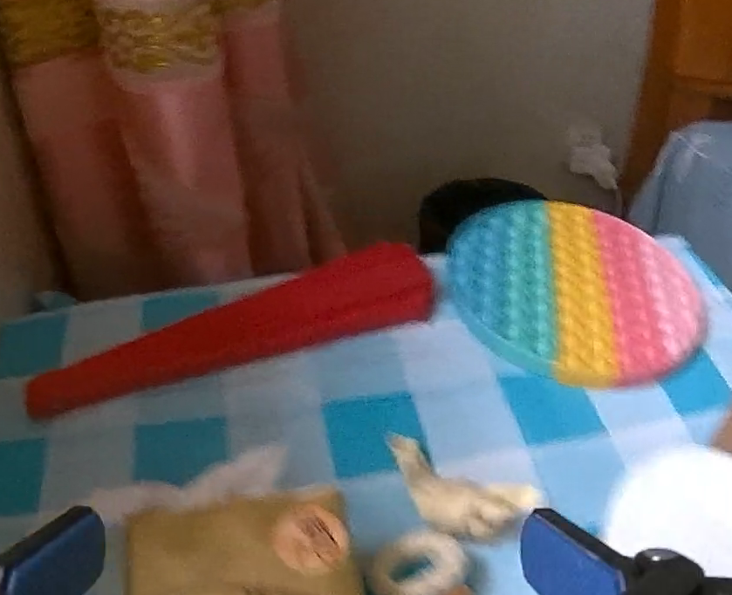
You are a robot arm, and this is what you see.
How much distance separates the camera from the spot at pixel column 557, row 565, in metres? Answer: 0.109
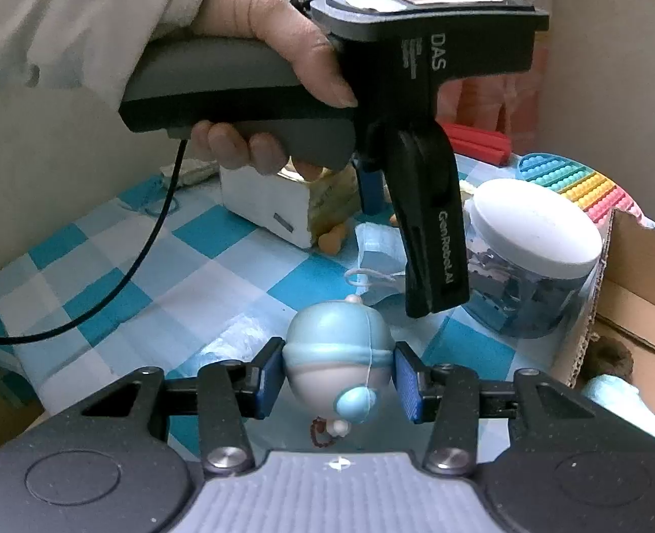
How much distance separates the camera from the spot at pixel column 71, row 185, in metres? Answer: 0.289
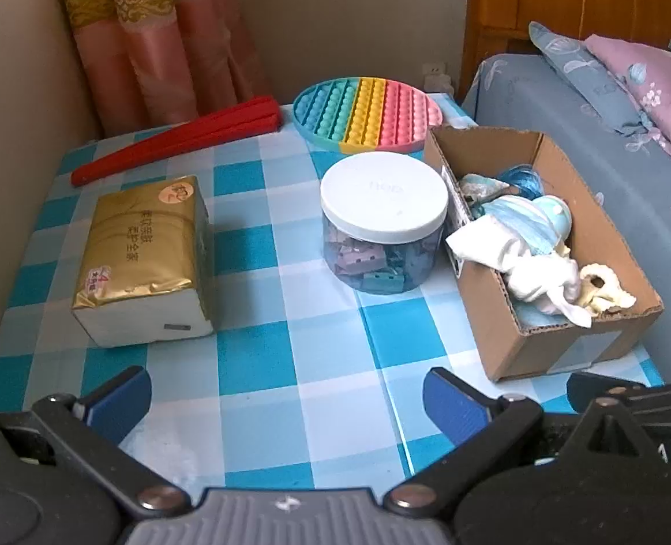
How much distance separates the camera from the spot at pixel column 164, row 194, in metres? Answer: 0.324
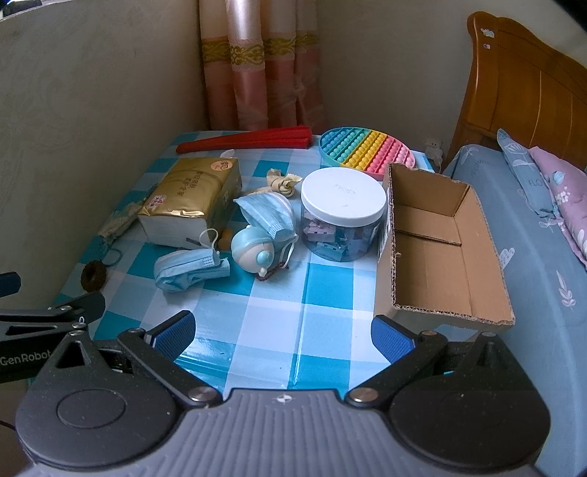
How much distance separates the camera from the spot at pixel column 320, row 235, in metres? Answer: 0.297
